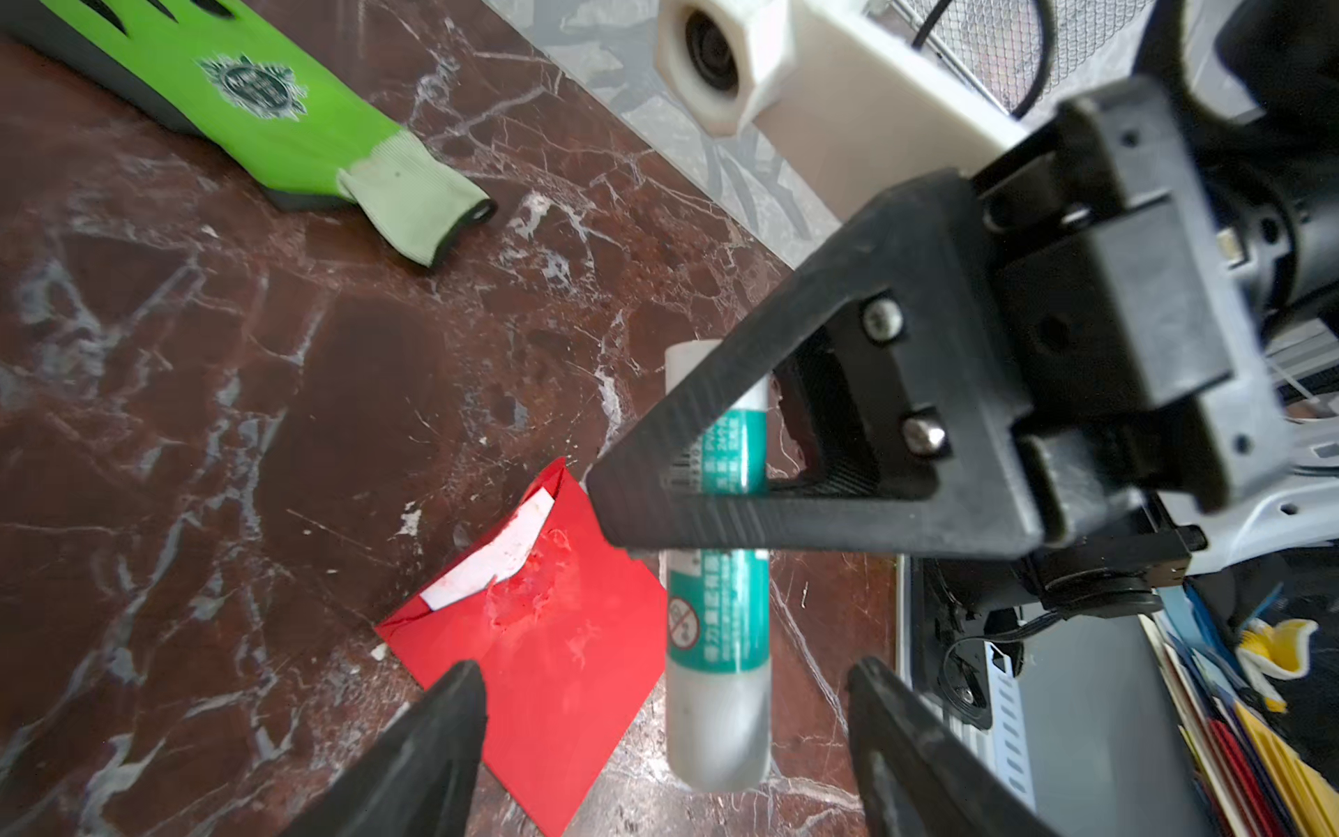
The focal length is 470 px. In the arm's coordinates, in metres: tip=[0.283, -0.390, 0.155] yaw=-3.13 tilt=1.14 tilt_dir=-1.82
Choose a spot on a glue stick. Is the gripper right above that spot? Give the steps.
Glue stick: pixel (717, 623)
Where the gripper would land: (662, 683)
Offset right in the picture ~ 0.006 m
Offset up in the picture ~ 0.009 m
Picture right, in the arm's axes = (cos(yaw), sin(yaw)) = (cos(-3.13), sin(-3.13)) = (-1.000, -0.012)
Picture up, in the arm's axes = (-sin(yaw), cos(yaw)) = (0.012, -1.000)
Move = offset right * picture right + offset up * picture up = 0.006 * (-1.000, -0.012) + 0.009 * (0.012, -1.000) = (-0.006, -0.009) m
Goal = tip + move = (0.283, -0.390) + (-0.006, -0.009) = (0.277, -0.399) m
Length of the move = sqrt((-0.006)**2 + (-0.009)**2) = 0.011 m
Lined up (within 0.02 m)? 0.011 < 0.02, so yes
